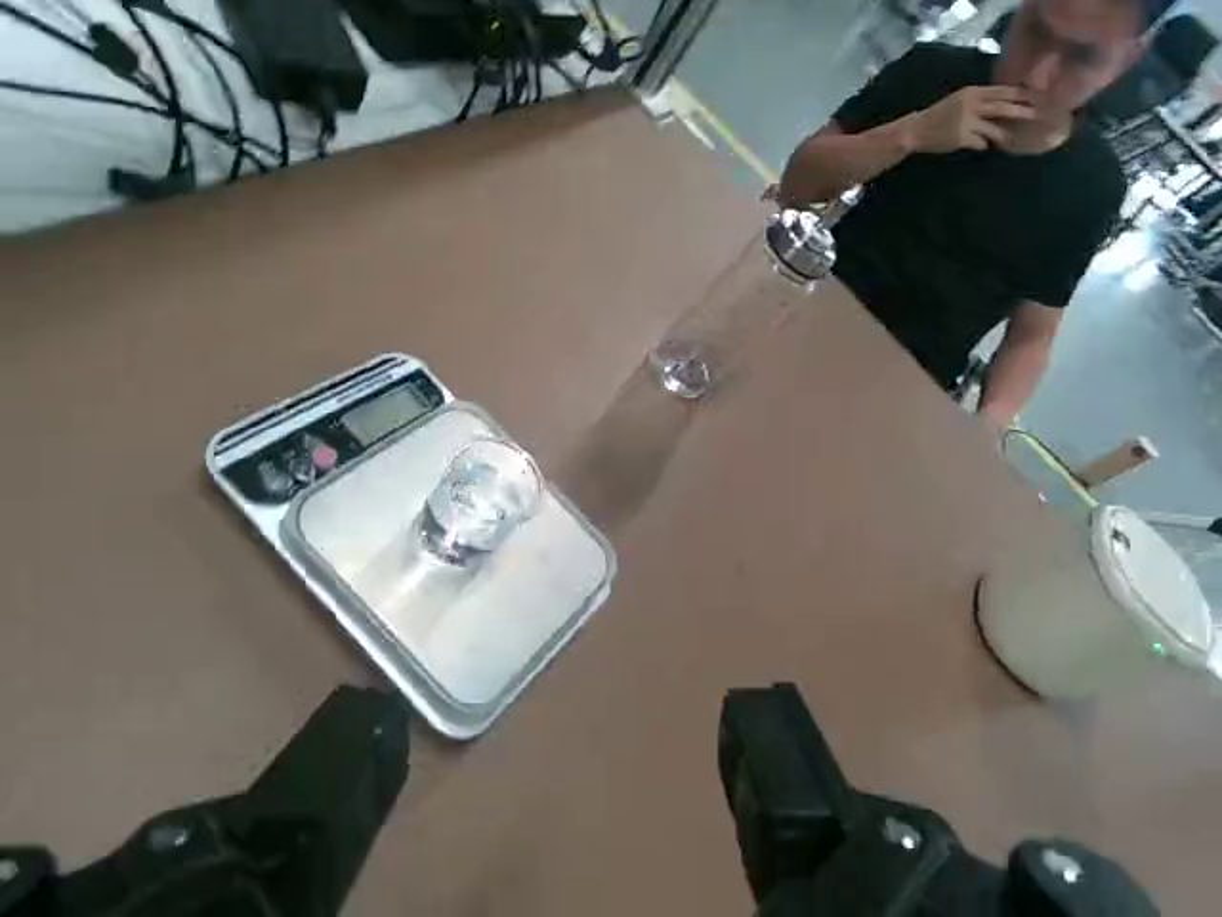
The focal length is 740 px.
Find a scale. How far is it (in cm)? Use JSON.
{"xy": [403, 535], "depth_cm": 39.1}
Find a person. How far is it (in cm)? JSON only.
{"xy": [974, 184], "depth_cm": 120.1}
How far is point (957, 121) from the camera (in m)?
1.097
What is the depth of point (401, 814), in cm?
34.9
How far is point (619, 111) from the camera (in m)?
0.829
